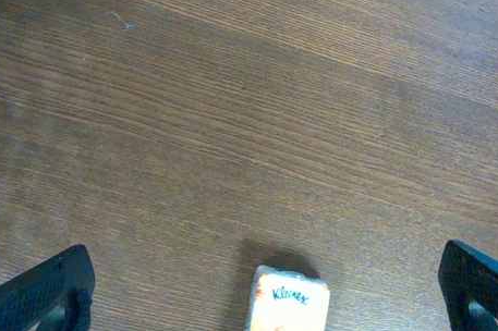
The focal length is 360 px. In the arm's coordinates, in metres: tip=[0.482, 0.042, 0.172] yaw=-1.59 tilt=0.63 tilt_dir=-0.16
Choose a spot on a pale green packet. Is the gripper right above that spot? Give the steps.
Pale green packet: at (288, 302)
Spot straight below the gripper: (243, 222)
Gap right in the image ≈ 0.031 m
Gap up in the image ≈ -0.051 m
Image right, in the arm's axes = (cos(yaw), sin(yaw)) = (cos(-1.59), sin(-1.59)) = (-0.019, -1.000)
Image up, in the arm's axes = (-sin(yaw), cos(yaw)) = (1.000, -0.019)
Move = gap right × image right + gap up × image up = 0.031 × (-0.019, -1.000) + (-0.051) × (1.000, -0.019) = (-0.052, -0.030) m
Target = tip + move = (0.482, 0.042) + (-0.052, -0.030) = (0.430, 0.012) m
Length of the move = √((-0.052)² + (-0.030)²) = 0.060 m
Lined up (within 0.02 m)? 0.060 ≥ 0.02, so no
